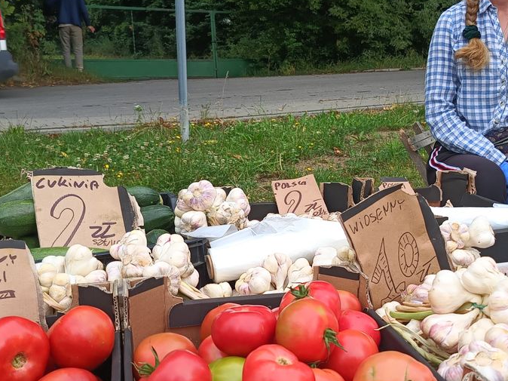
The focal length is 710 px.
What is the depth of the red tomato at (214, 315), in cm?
170.6
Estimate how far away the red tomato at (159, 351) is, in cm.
154.0
